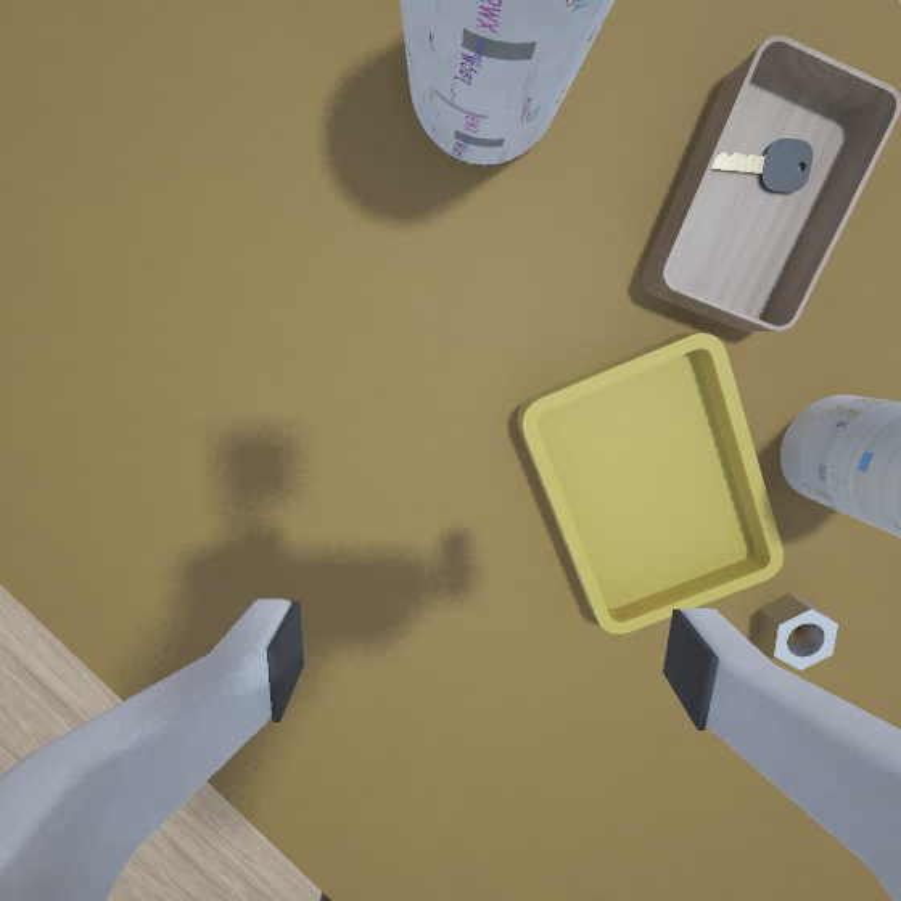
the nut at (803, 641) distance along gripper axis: 14.2 centimetres.
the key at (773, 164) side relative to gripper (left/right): Right.
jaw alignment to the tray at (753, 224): Right 13.4 centimetres, up 11.2 centimetres.
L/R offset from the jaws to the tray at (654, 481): Right 9.9 centimetres.
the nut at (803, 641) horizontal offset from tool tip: Right 19.0 centimetres.
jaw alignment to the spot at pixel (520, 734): Right 3.4 centimetres, down 17.0 centimetres.
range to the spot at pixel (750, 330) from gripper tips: 21.0 centimetres.
